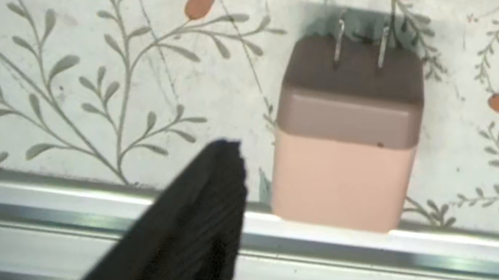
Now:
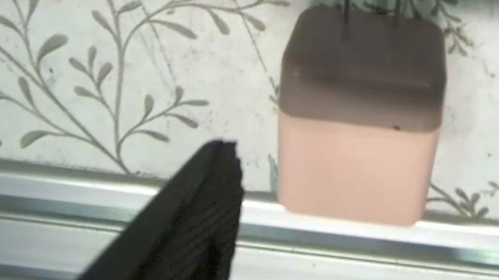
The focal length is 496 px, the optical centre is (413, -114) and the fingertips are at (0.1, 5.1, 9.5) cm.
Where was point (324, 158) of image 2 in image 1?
[314, 170]
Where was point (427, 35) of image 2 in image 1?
[407, 63]
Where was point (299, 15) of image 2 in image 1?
[295, 43]
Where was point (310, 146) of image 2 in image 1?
[303, 160]
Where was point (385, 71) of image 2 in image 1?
[371, 94]
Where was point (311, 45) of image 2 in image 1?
[307, 70]
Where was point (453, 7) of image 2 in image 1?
[431, 39]
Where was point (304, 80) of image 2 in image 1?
[300, 100]
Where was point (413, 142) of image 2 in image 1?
[394, 157]
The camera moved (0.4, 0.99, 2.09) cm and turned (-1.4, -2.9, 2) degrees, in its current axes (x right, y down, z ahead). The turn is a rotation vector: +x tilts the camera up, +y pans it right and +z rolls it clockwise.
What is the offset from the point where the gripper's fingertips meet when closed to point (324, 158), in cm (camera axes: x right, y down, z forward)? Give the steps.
In image 1: (314, 170)
Lens distortion: small
With the camera's turn undone = (314, 170) rotated by (1.4, 2.9, -2) degrees = (351, 155)
Disparity in x = 351 − 324 = 27 px
Pixels from centre = 351 − 413 = -62 px
Depth = (focal length × move right − pixels from centre × move ahead) / disparity = (496 × 0.4 − (-62) × 2.09) / 27 = (198.4 − (-129.58)) / 27 = 327.98 / 27 = 12.1 cm
Right of the camera ≈ -2.2 cm
Down from the camera ≈ 6.2 cm
From the fingertips = (right, down, depth) − fingertips = (-2.2, 6.2, 12.1) − (0.1, 5.1, 9.5) = (-2.3, 1.1, 2.6) cm
Would closing now pinch that exact spot? no
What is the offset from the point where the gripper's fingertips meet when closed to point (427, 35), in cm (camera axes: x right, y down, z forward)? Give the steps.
In image 1: (407, 63)
Lens distortion: small, but non-square pixels can throw off triangulation
Depth ≈ 13.5 cm
Right of the camera ≈ 0.4 cm
Down from the camera ≈ 3.8 cm
From the fingertips = (right, down, depth) − fingertips = (0.4, 3.8, 13.5) − (0.1, 5.1, 9.5) = (0.3, -1.3, 4.0) cm
Would closing now pinch that exact spot? no
